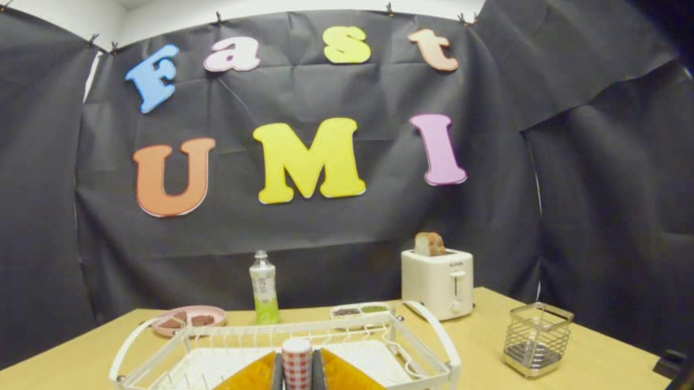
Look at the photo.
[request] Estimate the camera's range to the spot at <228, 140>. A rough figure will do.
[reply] 98 cm.
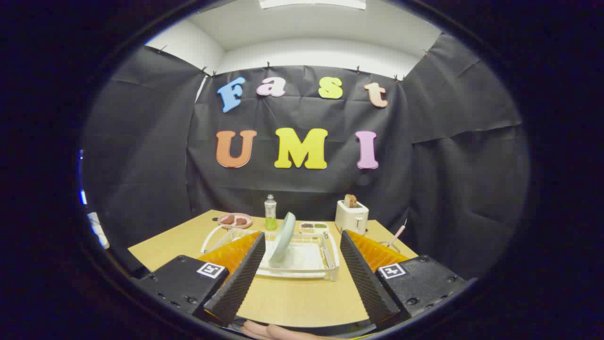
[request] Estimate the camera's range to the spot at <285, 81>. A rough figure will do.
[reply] 103 cm.
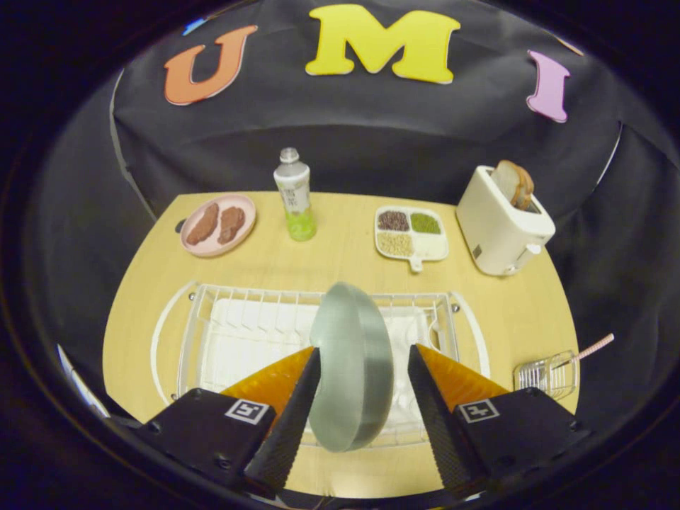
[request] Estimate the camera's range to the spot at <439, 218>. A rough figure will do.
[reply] 54 cm.
